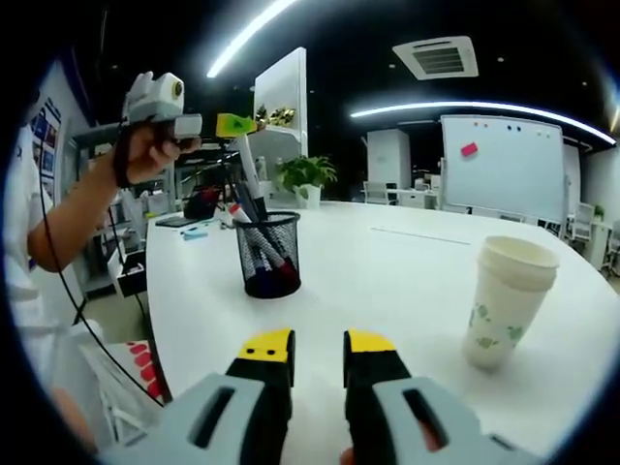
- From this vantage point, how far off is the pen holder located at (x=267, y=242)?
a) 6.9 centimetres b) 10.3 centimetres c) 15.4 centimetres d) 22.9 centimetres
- d)
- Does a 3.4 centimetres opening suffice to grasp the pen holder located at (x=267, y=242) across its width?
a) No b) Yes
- a)
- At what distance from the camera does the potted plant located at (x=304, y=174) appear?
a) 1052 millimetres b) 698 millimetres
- a)
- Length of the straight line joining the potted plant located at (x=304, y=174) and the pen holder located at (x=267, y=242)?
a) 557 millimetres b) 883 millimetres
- b)
